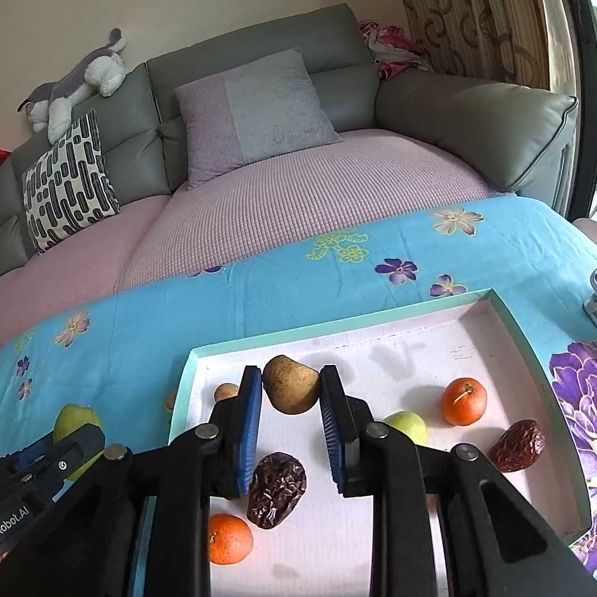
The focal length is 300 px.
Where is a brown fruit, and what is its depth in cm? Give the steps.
Location: (292, 385)
Opposite edges: (278, 410), (300, 363)
Size in the image = sqrt((300 - 278)^2 + (410 - 363)^2) = 52 px
Physical size ≈ 2.0 cm
Distance from the camera = focal length * physical size / size in the image = 300 * 2.0 / 52 = 11.5 cm
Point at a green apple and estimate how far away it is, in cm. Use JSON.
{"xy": [409, 423], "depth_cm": 16.2}
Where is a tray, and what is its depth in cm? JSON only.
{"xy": [395, 359], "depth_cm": 23.6}
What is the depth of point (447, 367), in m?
0.215
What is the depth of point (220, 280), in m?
0.380
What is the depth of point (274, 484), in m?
0.160
